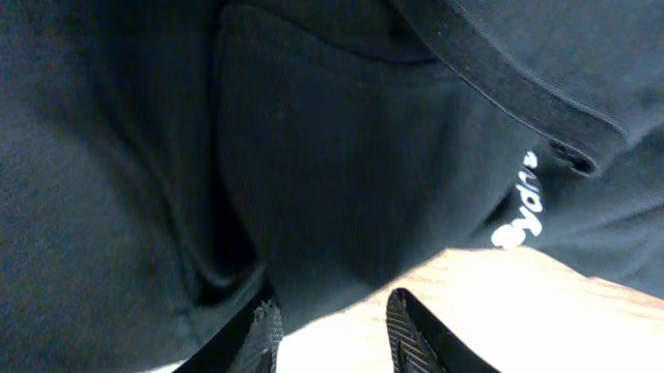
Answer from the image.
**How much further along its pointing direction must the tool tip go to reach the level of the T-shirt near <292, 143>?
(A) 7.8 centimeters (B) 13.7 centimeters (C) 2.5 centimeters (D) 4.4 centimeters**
C

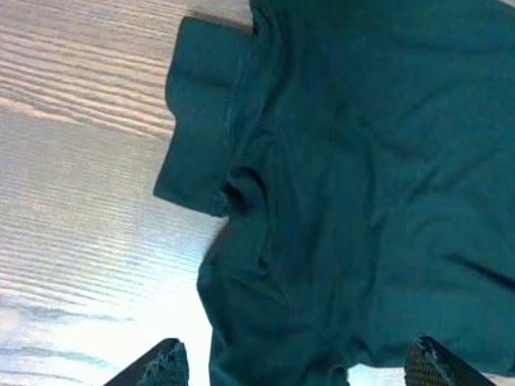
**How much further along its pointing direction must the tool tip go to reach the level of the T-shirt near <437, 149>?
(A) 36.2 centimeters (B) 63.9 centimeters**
A

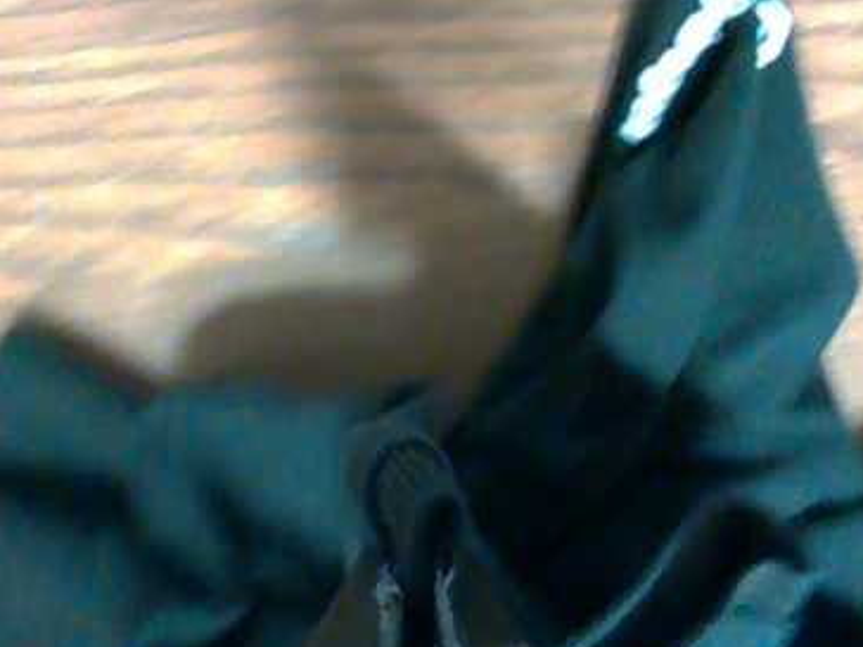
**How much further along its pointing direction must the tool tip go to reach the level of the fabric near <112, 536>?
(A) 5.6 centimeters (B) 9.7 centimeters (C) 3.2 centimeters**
B

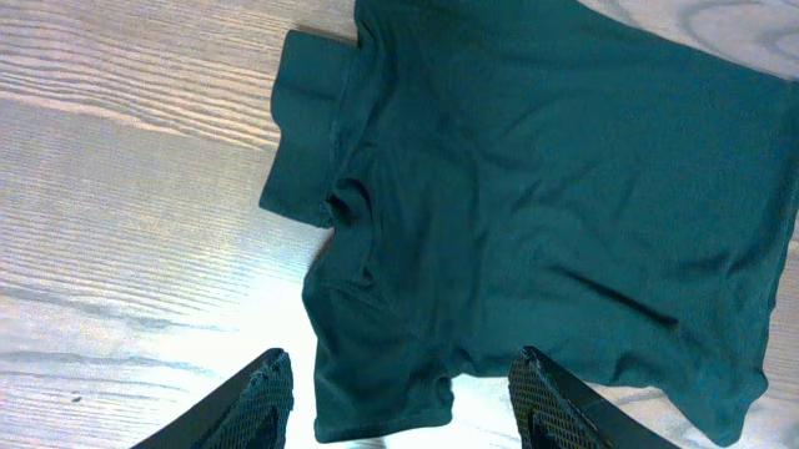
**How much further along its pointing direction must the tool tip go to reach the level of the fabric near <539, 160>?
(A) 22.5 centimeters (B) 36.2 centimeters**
B

